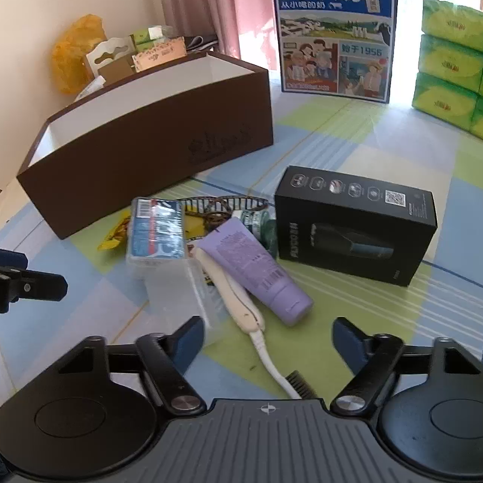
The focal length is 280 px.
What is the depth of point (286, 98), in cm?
50.3
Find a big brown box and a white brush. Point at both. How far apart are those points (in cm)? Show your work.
Big brown box: pixel (148, 153), depth ≈ 30.4 cm
White brush: pixel (239, 302), depth ≈ 22.4 cm
Difference across the image ≈ 20.3 cm
Depth difference = 30.4 − 22.4 = 8.0 cm
Total distance = √(difference across the image² + depth difference²) = √(20.3² + 8.0²) = 21.8 cm
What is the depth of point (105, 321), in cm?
23.5
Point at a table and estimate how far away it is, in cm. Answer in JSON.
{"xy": [456, 204], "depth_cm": 29.1}
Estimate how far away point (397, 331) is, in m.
0.211
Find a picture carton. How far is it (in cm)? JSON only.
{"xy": [334, 51], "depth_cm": 41.7}
